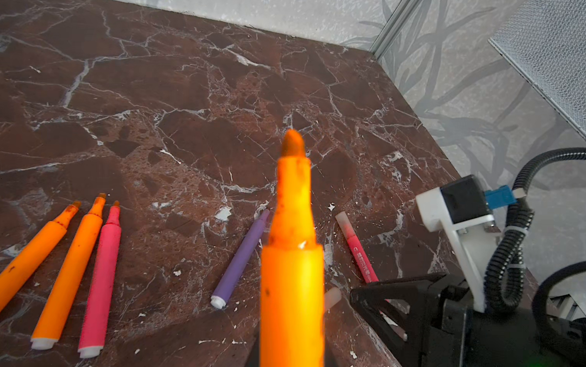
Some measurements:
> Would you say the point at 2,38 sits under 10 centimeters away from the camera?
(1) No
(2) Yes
(1) No
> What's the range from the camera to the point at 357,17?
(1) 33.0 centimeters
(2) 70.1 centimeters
(2) 70.1 centimeters
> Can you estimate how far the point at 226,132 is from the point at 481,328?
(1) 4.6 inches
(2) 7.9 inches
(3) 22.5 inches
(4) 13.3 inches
(4) 13.3 inches
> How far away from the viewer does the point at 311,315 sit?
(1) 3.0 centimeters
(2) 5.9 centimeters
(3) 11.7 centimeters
(2) 5.9 centimeters
